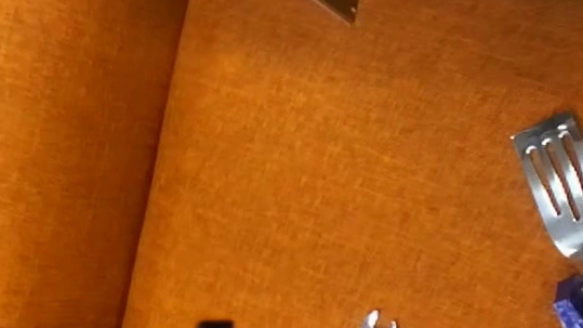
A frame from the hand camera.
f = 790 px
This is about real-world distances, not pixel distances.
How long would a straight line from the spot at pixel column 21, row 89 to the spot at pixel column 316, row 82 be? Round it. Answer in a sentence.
In the real scene, the spot at pixel column 21, row 89 and the spot at pixel column 316, row 82 are separated by 24 cm, point to point.
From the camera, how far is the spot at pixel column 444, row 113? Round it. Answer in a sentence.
The distance from the camera to the spot at pixel column 444, row 113 is 57 cm.
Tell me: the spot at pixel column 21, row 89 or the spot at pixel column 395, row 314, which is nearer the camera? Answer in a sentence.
Measured from the camera, the closer of the spot at pixel column 21, row 89 and the spot at pixel column 395, row 314 is the spot at pixel column 395, row 314.
